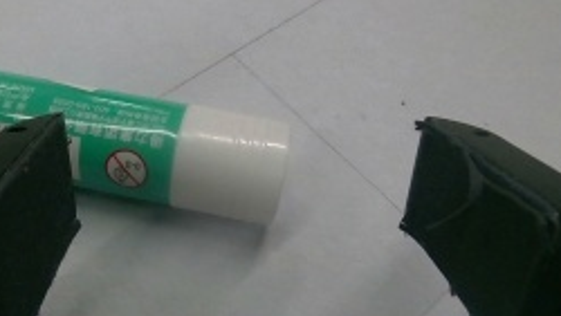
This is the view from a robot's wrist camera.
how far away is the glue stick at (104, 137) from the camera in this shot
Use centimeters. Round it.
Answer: 11
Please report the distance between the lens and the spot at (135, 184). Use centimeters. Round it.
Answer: 11
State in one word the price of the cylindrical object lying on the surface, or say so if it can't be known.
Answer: Unknown
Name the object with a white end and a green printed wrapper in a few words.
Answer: A glue stick
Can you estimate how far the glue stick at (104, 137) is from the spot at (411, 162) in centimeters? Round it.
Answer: 9
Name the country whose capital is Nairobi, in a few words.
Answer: Kenya
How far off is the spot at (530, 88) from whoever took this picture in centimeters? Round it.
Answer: 17
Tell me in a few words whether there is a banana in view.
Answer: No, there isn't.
